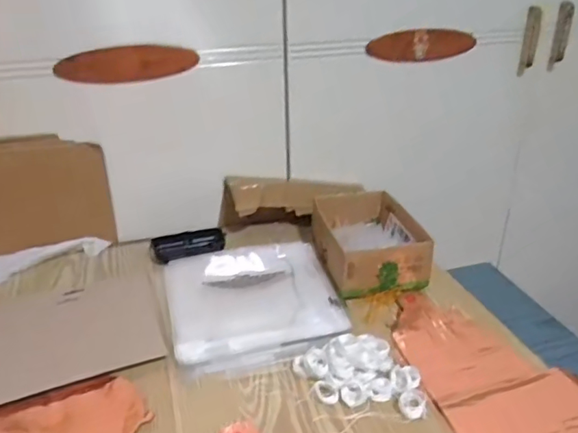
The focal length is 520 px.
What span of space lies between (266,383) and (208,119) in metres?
0.438

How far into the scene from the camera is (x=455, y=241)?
4.718 feet

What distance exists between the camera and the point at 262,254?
791mm

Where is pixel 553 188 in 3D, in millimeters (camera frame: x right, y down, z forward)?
(642, -67, 1255)

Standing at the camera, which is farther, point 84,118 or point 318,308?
point 84,118

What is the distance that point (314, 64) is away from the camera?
2.798 feet

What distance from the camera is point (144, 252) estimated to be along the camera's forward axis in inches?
31.71

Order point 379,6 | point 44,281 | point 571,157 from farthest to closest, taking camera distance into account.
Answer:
point 379,6 > point 571,157 > point 44,281

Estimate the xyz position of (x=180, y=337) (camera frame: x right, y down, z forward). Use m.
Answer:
(-0.128, 0.142, 0.609)

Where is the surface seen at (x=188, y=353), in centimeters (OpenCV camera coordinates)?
(-11.4, 15.6, 58.7)

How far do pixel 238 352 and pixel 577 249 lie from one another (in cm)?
104.9

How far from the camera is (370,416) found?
20.20 inches

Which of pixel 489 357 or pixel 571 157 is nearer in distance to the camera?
pixel 489 357

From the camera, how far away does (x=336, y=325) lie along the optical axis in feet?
2.025

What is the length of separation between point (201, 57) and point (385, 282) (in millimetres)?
429

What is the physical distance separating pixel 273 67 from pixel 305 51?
0.061 meters

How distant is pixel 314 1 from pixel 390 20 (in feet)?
1.030

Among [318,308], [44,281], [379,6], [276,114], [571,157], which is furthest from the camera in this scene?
[379,6]

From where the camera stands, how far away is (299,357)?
0.578 meters

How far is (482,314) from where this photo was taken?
64.8 cm

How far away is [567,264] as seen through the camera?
129.7 centimetres

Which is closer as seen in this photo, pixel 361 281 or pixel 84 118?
pixel 361 281

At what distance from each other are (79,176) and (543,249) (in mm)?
1096
